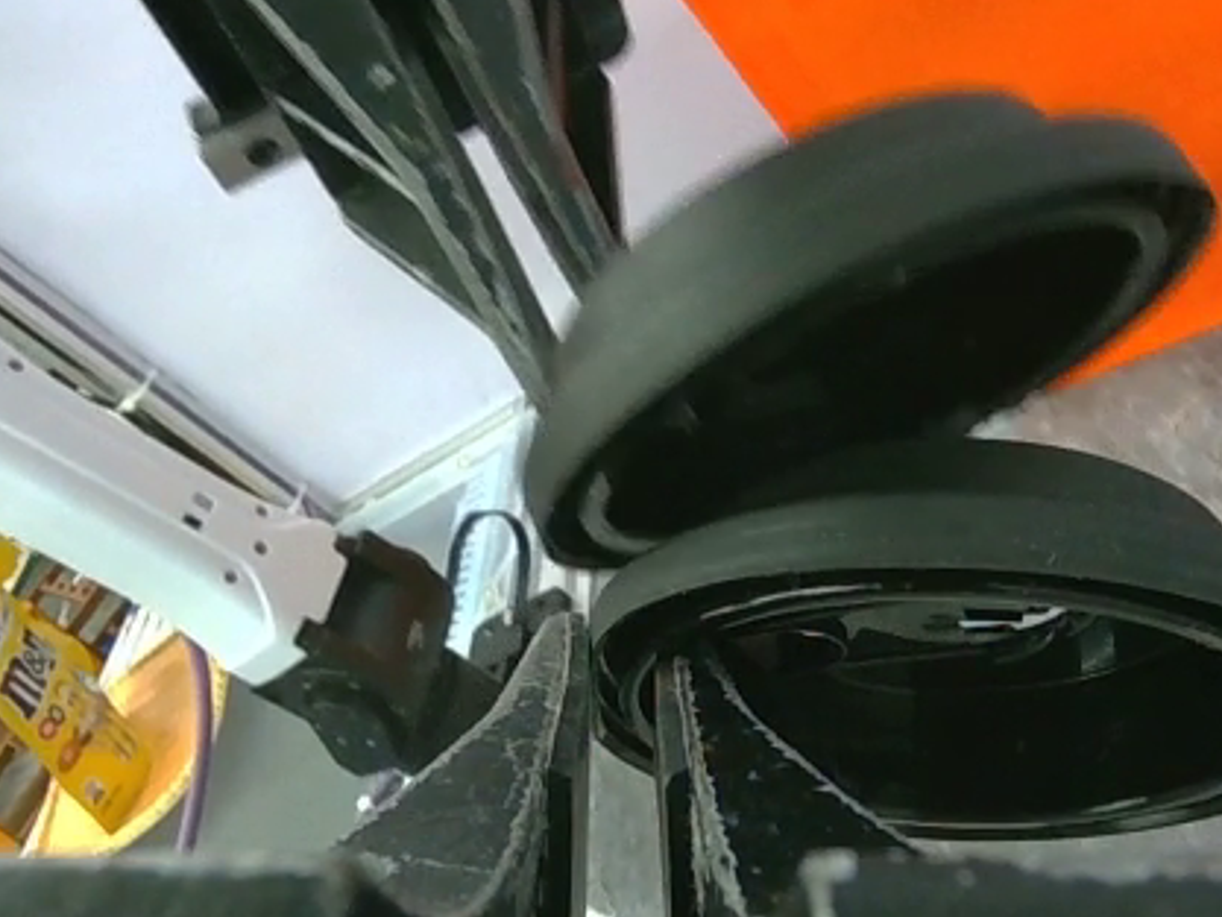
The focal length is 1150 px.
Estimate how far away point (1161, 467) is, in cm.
44.8
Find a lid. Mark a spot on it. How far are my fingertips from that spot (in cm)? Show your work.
Where the fingertips would meet: at (627, 646), depth ≈ 14.9 cm
Lid: at (930, 256), depth ≈ 10.4 cm
Forward = object depth - fingertip depth = 10.4 - 14.9 = -4.5 cm
Right of the fingertips ≈ 2.8 cm
Down from the fingertips ≈ -4.2 cm
Distance = √(forward² + right² + down²) = √((-4.5)² + 2.8² + (-4.2)²) = 6.8 cm
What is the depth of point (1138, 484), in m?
0.116
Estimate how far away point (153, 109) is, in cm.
67.8
